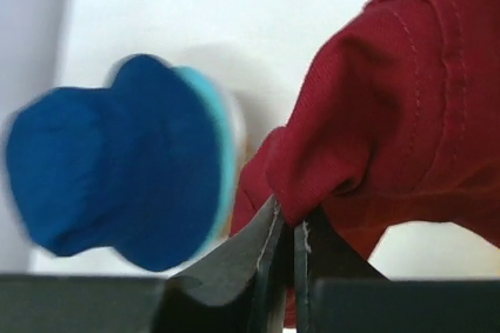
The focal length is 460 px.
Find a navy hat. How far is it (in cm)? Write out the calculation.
Pixel: (114, 167)
Edge pixels: (22, 216), (218, 134)
Apparent size = √((218 − 22)² + (216 − 134)²) = 212 px
Actual size ≈ 19.8 cm
Depth = focal length × actual size / apparent size = 460 × 19.8 / 212 = 43.0 cm
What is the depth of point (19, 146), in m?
0.432
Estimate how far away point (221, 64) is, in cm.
63.7
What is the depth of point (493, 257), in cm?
42.3
